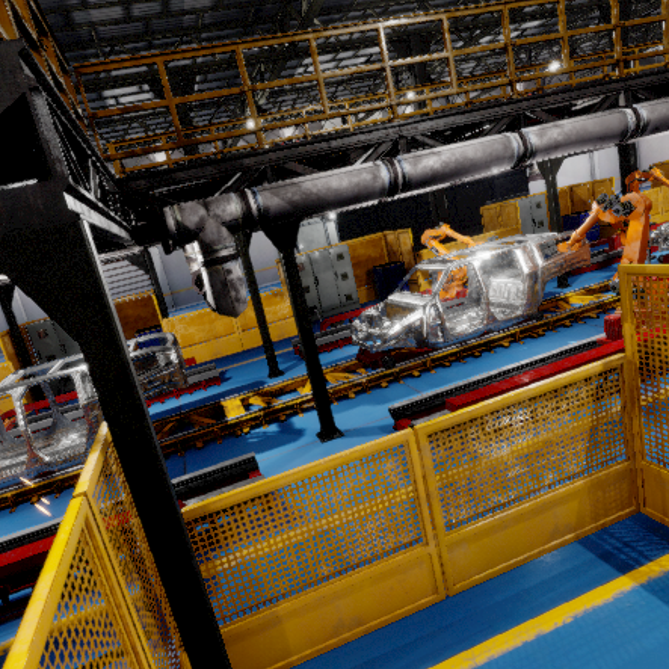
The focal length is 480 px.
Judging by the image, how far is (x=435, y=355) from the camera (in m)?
9.28

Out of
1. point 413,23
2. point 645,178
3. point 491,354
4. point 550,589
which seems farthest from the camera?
point 645,178

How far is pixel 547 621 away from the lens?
11.8 ft

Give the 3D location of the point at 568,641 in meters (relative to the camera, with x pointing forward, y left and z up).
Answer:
(3.43, -1.59, -2.11)

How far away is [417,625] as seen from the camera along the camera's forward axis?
148 inches

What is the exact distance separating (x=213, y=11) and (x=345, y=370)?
10424 millimetres

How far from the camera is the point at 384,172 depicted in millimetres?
6363

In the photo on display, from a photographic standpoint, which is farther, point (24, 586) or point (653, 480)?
point (24, 586)

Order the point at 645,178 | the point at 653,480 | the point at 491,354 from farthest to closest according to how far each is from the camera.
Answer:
the point at 645,178
the point at 491,354
the point at 653,480

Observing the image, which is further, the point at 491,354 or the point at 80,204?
the point at 491,354

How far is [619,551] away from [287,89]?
2241 centimetres

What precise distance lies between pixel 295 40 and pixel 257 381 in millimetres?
6820

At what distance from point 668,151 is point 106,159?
1645 inches

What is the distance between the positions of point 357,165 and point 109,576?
18.5 ft

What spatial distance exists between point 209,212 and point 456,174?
342 cm

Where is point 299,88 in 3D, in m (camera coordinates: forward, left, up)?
(22.05, 1.68, 11.24)

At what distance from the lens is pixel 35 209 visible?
216cm

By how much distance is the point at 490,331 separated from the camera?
956 cm

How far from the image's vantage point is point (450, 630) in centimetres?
367

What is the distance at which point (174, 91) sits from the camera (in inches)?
527

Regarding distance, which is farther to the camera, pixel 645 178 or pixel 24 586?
pixel 645 178

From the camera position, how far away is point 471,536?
3.99m

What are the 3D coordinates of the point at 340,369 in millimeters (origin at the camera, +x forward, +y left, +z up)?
(9848, -80, -703)
